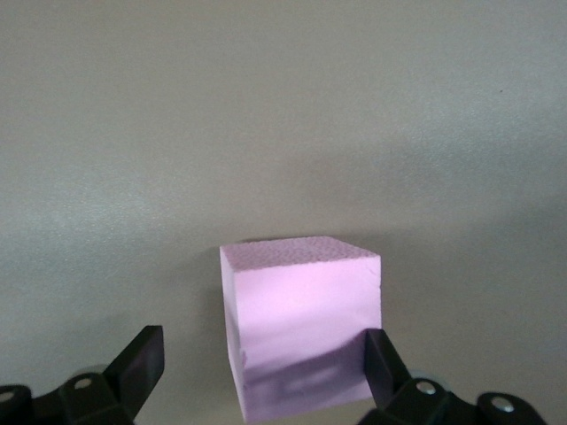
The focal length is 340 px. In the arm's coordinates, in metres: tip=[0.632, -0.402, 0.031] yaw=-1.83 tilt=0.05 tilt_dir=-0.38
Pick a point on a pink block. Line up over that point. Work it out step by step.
Pink block: pixel (301, 323)
Going straight down, the gripper lands at: (264, 346)
Offset right in the picture ≈ 0.016 m
Offset up in the picture ≈ 0.020 m
Picture right, in the arm's axes = (cos(yaw), sin(yaw)) = (cos(-1.83), sin(-1.83)) = (-0.256, -0.967)
Picture up, in the arm's axes = (-sin(yaw), cos(yaw)) = (0.967, -0.256)
Move = offset right × picture right + offset up × picture up = 0.016 × (-0.256, -0.967) + 0.020 × (0.967, -0.256) = (0.015, -0.021) m
Goal = tip + move = (0.632, -0.402) + (0.015, -0.021) = (0.647, -0.423) m
Distance to move = √(0.015² + (-0.021)²) = 0.026 m
Lined up already (within 0.02 m)? 0.026 ≥ 0.02, so no
